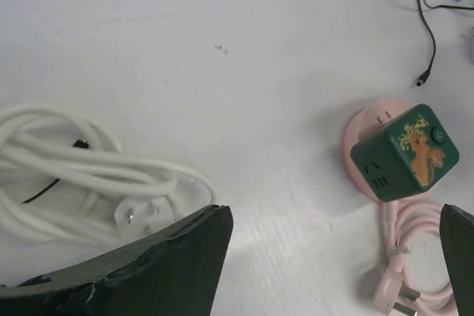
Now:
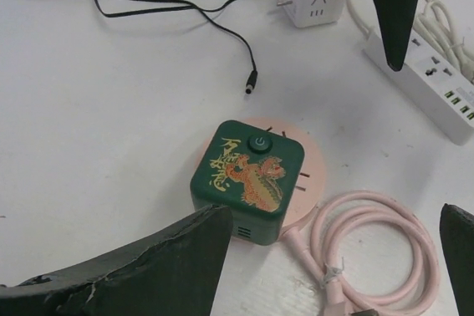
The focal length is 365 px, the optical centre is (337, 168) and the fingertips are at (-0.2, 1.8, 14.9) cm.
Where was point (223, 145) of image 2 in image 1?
[417, 120]
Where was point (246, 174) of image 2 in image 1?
[420, 149]
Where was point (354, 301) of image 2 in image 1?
[404, 278]
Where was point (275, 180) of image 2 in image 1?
[434, 167]
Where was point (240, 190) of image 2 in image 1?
[412, 156]
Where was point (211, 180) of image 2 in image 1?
[399, 137]
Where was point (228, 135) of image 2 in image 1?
[423, 115]
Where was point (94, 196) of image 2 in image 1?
[283, 83]
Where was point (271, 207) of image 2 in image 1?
[423, 182]
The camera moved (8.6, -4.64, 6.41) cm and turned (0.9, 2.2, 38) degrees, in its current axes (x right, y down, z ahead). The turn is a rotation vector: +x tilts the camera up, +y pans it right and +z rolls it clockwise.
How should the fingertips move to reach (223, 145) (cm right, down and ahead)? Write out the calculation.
In image 1: (417, 120)
Lens distortion: small
Without the rotation = (417, 120) rotated by (-0.9, -2.2, -38) degrees = (359, 91)
Disparity in x = 359 - 223 = 136 px
Pixels from centre = 359 - 337 = 22 px
Depth = (focal length * move right - pixels from centre * move ahead) / disparity = (365 * 8.6 - 22 * 6.41) / 136 = (3139 - 141.02) / 136 = 2997.98 / 136 = 22.0 cm
Right of the camera = (x - centre x) * depth / focal length = (223 - 337) * 22.0 / 365 = -6.9 cm
Down from the camera = (y - centre y) * depth / focal length = (145 - 168) * 22.0 / 365 = -1.4 cm
Offset = (right, down, depth) - fingertips = (-6.9, -1.4, 22.0) - (-0.2, 1.8, 14.9) = (-6.7, -3.2, 7.1) cm
Between the fingers? no
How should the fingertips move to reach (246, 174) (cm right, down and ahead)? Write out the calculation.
In image 1: (420, 149)
Lens distortion: small
Without the rotation = (420, 149) rotated by (-0.9, -2.2, -38) degrees = (379, 112)
Disparity in x = 379 - 246 = 133 px
Pixels from centre = 379 - 337 = 42 px
Depth = (focal length * move right - pixels from centre * move ahead) / disparity = (365 * 8.6 - 42 * 6.41) / 133 = (3139 - 269.22) / 133 = 2869.78 / 133 = 21.6 cm
Right of the camera = (x - centre x) * depth / focal length = (246 - 337) * 21.6 / 365 = -5.4 cm
Down from the camera = (y - centre y) * depth / focal length = (174 - 168) * 21.6 / 365 = 0.4 cm
Offset = (right, down, depth) - fingertips = (-5.4, 0.4, 21.6) - (-0.2, 1.8, 14.9) = (-5.2, -1.4, 6.7) cm
Between the fingers? no
